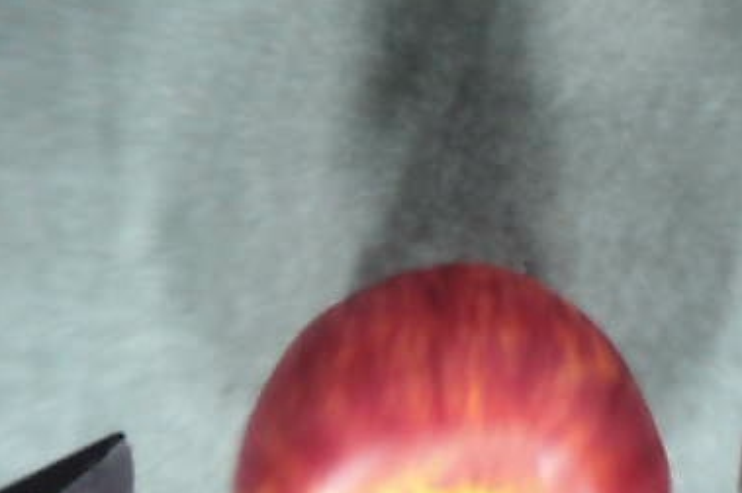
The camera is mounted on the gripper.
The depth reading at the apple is 12.2 centimeters.
